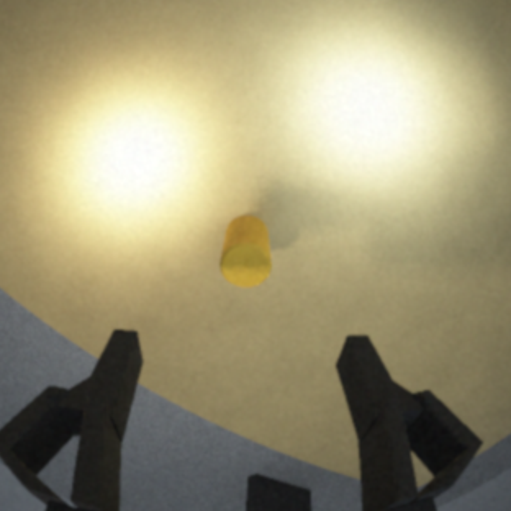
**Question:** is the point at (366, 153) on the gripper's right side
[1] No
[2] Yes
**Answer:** 2

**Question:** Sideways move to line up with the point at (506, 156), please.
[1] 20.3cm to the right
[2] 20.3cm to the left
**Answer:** 1

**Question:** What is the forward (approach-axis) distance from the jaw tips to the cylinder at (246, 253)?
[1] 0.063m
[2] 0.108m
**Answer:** 1

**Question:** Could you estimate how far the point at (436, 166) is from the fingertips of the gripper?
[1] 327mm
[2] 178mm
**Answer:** 2

